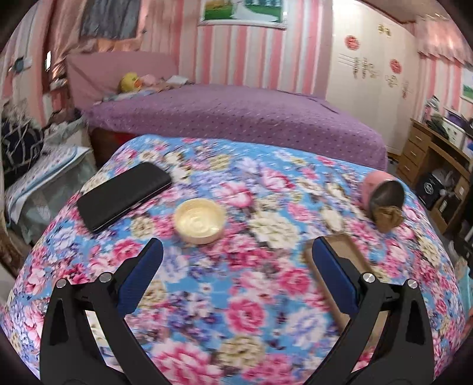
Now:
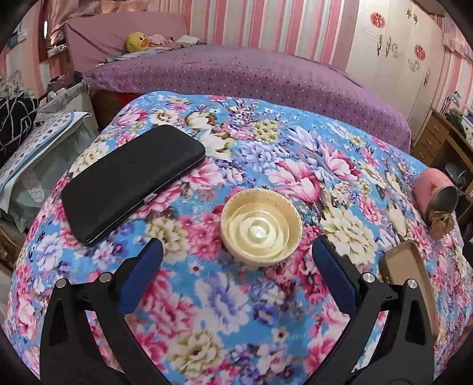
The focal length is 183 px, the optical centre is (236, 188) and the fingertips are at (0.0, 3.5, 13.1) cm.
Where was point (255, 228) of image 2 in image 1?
[195, 222]
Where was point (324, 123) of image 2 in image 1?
[270, 152]
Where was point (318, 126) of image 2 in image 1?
[263, 155]
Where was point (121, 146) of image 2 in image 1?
[118, 175]
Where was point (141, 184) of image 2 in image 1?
[130, 197]
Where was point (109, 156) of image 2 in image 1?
[109, 181]
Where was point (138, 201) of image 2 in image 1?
[128, 207]
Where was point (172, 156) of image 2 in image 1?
[150, 181]
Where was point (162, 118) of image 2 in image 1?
[146, 157]
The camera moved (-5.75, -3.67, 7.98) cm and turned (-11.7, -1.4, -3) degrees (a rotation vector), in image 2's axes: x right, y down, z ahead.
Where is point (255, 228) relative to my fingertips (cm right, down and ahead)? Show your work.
Match in image 1: (195, 222)
Lens distortion: small
With the camera's turn undone = (195, 222) rotated by (11.7, 1.4, 3) degrees = (200, 182)
Shift in x = 200 - 255 = -55 px
Pixels from centre = 200 - 236 = -36 px
Depth = (focal length × move right - pixels from centre × move ahead) / shift = (183 × (-5.75) - (-36) × 7.98) / (-55) = (-1052.25 - (-287.28)) / (-55) = -764.97 / (-55) = 13.9 cm
Right of the camera = (x - centre x) × depth / focal length = (255 - 236) × 13.9 / 183 = 1.4 cm
Down from the camera = (y - centre y) × depth / focal length = (228 - 188) × 13.9 / 183 = 3.0 cm
Offset = (right, down, depth) - fingertips = (1.4, 3.0, 13.9) - (0.0, 3.5, 13.1) = (1.4, -0.5, 0.8) cm
Between the fingers? maybe
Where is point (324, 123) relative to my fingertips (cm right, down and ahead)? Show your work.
Match in image 1: (270, 152)
Lens distortion: too large to triangulate
Depth ≈ 25.8 cm
Right of the camera ≈ 14.3 cm
Down from the camera ≈ -10.5 cm
Offset = (right, down, depth) - fingertips = (14.3, -10.5, 25.8) - (0.0, 3.5, 13.1) = (14.3, -14.0, 12.7) cm
Between the fingers? no
